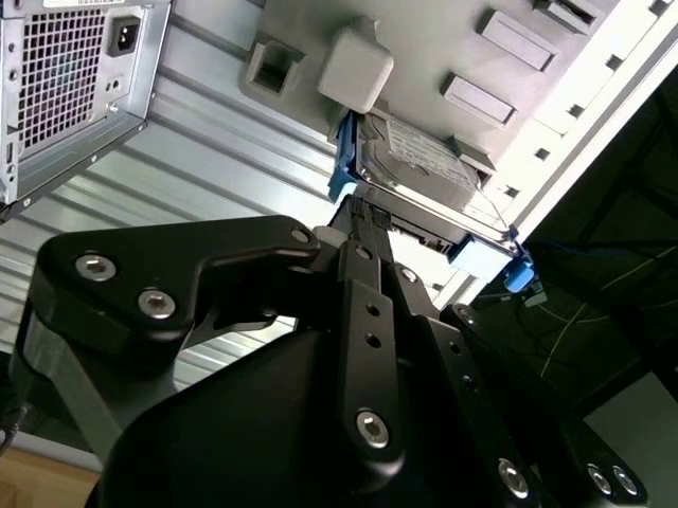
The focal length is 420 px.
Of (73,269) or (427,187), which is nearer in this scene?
(73,269)

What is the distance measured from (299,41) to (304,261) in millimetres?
257

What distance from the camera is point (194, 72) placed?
12.96 inches

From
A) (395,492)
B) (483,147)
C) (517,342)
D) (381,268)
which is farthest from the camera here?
(517,342)

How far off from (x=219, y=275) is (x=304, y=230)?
3.2 cm

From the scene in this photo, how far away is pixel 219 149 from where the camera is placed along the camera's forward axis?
363 millimetres

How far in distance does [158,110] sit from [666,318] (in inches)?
68.61

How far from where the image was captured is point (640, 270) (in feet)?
4.445

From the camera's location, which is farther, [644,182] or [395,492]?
[644,182]

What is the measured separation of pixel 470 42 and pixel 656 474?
69.93 inches

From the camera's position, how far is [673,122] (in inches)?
42.08

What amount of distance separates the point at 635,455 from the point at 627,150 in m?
1.136

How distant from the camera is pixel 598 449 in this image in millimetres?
87

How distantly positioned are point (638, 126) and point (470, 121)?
1.069m

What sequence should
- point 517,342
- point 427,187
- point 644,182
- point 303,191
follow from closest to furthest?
1. point 427,187
2. point 303,191
3. point 644,182
4. point 517,342

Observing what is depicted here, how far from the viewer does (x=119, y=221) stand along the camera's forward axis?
0.408 meters

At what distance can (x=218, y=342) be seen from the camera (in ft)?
1.605

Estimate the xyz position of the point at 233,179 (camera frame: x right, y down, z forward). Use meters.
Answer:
(-0.093, -0.065, 0.377)

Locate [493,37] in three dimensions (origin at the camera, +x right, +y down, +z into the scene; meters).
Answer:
(0.109, -0.151, 0.292)

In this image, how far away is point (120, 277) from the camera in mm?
72

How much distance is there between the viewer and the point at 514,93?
318 millimetres

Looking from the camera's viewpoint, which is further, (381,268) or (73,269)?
(381,268)

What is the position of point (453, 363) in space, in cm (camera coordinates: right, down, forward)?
(2.5, 2.4, 8.9)
